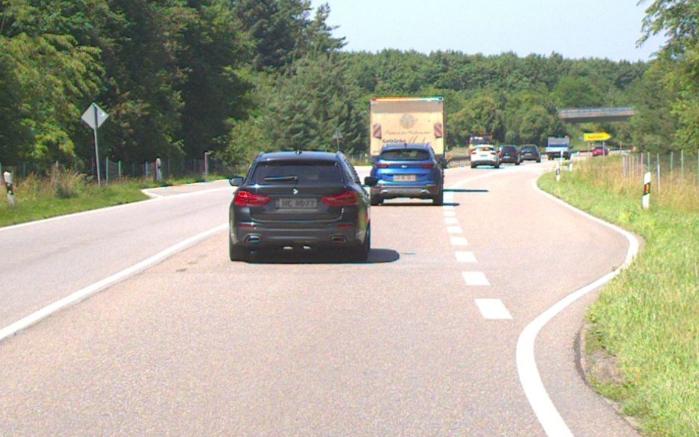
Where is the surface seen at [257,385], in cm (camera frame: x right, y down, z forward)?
(-59, 106, 1696)

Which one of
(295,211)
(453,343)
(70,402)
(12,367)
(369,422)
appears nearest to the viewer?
(369,422)

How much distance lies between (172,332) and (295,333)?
1014 millimetres

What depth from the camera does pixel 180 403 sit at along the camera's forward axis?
1574 cm

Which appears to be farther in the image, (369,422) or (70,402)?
(70,402)

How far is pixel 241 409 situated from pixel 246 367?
2839 millimetres

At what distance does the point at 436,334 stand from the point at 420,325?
3.63ft

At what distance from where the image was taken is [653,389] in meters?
17.0

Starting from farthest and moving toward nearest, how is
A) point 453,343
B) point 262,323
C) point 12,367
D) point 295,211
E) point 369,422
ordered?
1. point 295,211
2. point 262,323
3. point 453,343
4. point 12,367
5. point 369,422

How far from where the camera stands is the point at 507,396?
16.4 meters

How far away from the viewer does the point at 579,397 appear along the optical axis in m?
16.2

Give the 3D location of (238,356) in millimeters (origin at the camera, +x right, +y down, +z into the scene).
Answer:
(-808, 993, 19192)

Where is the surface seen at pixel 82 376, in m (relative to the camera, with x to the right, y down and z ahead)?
(-1.76, 1.03, 17.46)

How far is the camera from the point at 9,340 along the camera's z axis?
20.4 metres

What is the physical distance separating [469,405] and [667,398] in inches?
46.1

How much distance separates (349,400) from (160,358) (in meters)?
3.28

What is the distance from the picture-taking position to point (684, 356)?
18227mm

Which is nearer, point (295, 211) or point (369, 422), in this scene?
point (369, 422)

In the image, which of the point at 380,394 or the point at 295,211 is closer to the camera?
the point at 380,394

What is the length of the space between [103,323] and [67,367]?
14.0 feet

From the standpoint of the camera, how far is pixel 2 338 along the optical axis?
20.3m

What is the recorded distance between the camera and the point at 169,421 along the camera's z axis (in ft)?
48.2

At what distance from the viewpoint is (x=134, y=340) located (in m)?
20.6
